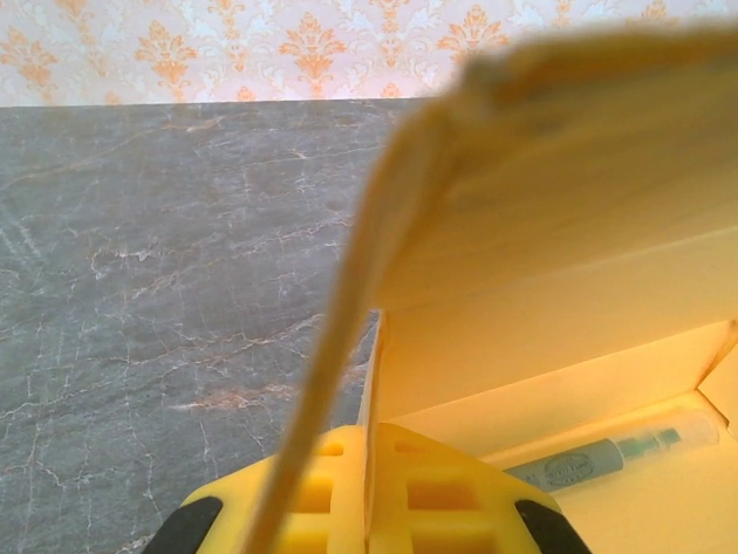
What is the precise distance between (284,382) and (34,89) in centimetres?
46.2

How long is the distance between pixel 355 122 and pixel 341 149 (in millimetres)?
46

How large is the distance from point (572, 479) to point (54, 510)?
7.51 inches

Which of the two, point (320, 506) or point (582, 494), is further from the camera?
point (582, 494)

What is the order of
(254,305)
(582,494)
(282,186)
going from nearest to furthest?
1. (582,494)
2. (254,305)
3. (282,186)

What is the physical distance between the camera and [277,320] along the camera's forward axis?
232 mm

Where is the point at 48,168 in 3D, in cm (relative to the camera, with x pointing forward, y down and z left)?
(36.0, -8.7, 25.5)

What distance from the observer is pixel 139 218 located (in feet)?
0.99

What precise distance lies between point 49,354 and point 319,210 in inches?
6.58

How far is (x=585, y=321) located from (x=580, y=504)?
2.91 inches

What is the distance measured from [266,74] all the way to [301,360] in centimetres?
32.6

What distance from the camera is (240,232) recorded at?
28.5 cm

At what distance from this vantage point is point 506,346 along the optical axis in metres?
0.12

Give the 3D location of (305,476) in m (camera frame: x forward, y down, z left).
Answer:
(0.071, 0.031, 0.010)

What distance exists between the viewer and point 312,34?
0.41 metres

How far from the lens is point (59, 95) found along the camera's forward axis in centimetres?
46.3

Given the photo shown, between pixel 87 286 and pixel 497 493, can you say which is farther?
pixel 87 286

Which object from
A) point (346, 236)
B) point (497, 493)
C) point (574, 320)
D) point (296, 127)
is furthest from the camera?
point (296, 127)

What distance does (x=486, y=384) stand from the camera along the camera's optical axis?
134 mm

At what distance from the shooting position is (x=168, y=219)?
0.984ft

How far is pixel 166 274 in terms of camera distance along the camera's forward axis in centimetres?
26.1

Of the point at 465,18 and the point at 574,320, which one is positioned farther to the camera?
the point at 465,18

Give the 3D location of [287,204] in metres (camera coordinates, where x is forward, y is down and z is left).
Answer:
(0.304, -0.048, 0.054)
